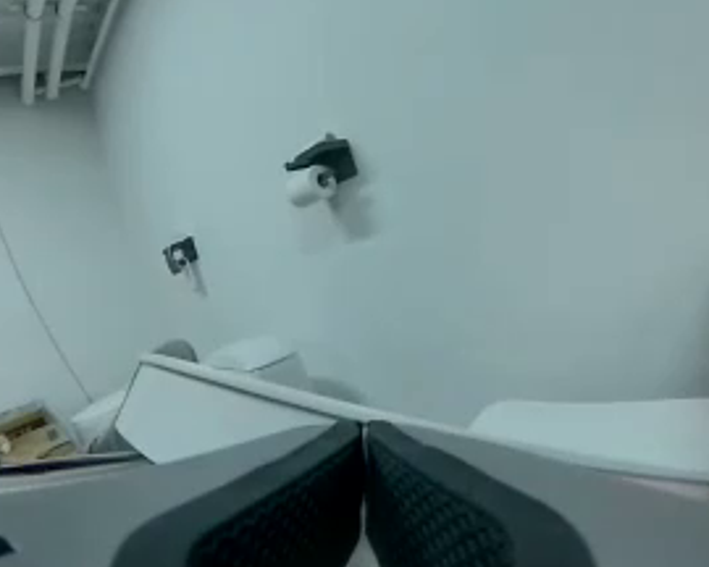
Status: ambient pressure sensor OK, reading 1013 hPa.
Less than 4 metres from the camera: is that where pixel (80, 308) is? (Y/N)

Y.

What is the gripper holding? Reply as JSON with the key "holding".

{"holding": null}

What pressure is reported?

The reported pressure is 1013 hPa.

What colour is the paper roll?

White

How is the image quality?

Soft and slightly blurry, with a bluish-green tint

